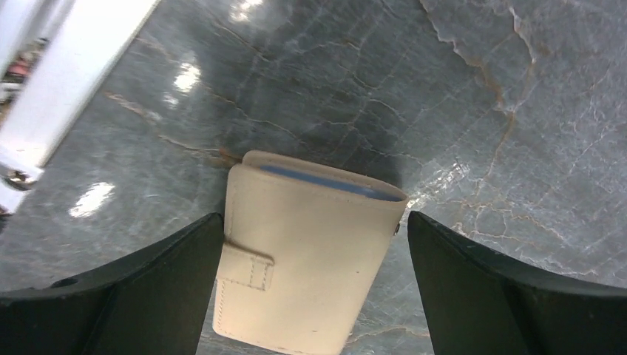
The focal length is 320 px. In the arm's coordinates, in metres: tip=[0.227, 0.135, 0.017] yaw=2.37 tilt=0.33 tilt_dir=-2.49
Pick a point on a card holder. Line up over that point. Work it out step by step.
Card holder: at (312, 214)
Spot straight below the gripper: (314, 218)
Offset right in the image ≈ -0.001 m
Offset up in the image ≈ 0.011 m
Image right, in the arm's axes = (cos(yaw), sin(yaw)) = (cos(2.37), sin(2.37)) = (-0.717, 0.697)
Image up, in the arm's axes = (-sin(yaw), cos(yaw)) = (-0.697, -0.717)
Move = offset right · image right + offset up · image up = -0.001 · (-0.717, 0.697) + 0.011 · (-0.697, -0.717) = (-0.007, -0.009) m
New position = tip + move = (0.227, 0.135) + (-0.007, -0.009) = (0.220, 0.126) m
Length of the move = √((-0.007)² + (-0.009)²) = 0.011 m
Lined up already (within 0.02 m)? 0.011 < 0.02, so yes
